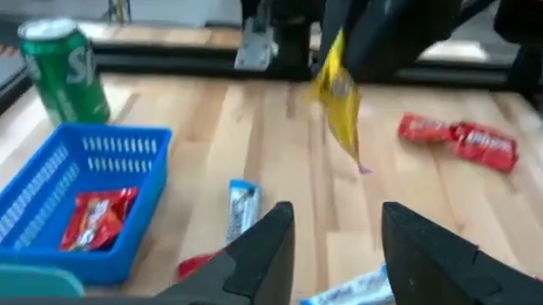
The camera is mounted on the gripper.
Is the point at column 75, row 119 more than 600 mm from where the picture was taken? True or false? false
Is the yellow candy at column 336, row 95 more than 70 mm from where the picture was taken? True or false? true
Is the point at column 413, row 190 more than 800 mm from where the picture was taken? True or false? false
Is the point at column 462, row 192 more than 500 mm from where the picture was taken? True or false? false
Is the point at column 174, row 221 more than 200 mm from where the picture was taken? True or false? true
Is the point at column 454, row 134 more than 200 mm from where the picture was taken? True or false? true
